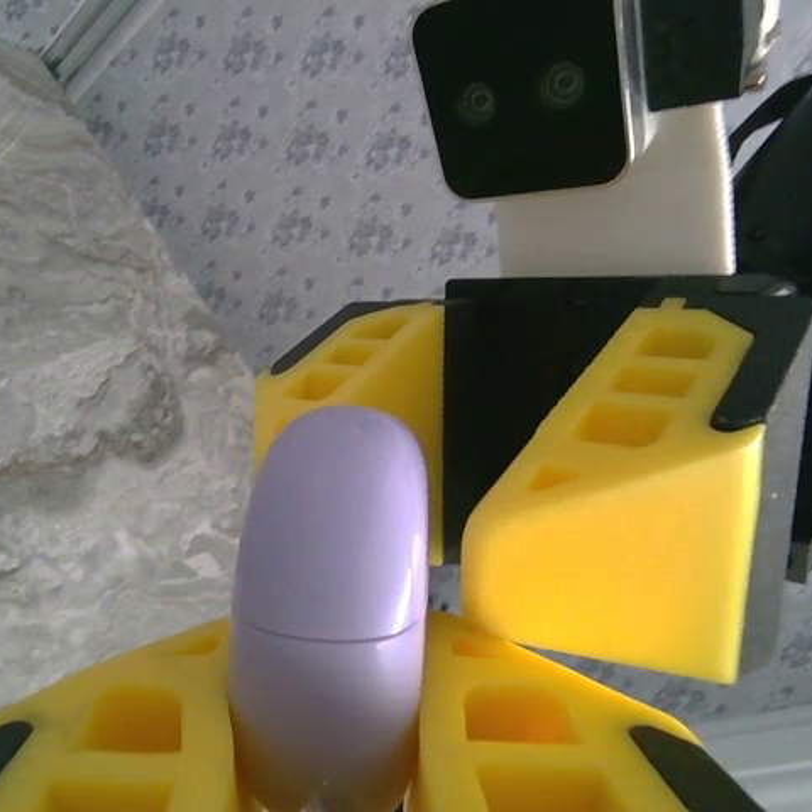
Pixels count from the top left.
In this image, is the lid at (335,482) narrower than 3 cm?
yes
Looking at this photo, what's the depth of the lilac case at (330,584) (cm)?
6.2 cm
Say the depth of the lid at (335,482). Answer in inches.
2.6 in
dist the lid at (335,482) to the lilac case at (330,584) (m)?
0.010 m
